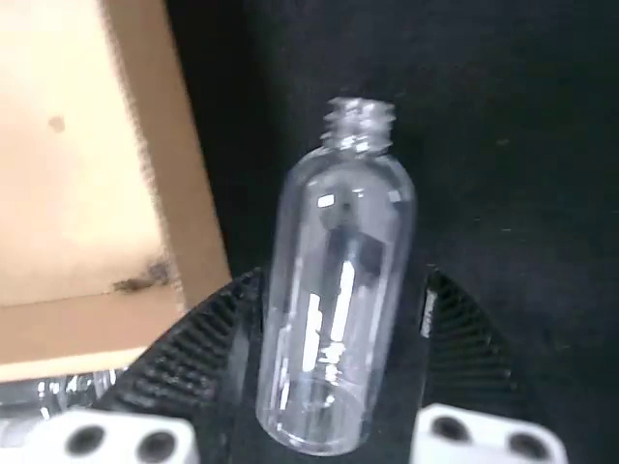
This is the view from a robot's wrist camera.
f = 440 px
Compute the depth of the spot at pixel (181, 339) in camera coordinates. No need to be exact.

Depth: 10cm.

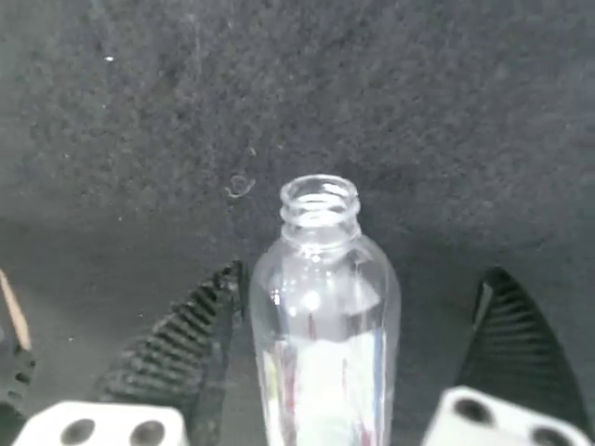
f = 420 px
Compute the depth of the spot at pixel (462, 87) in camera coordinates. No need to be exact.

Depth: 10cm.

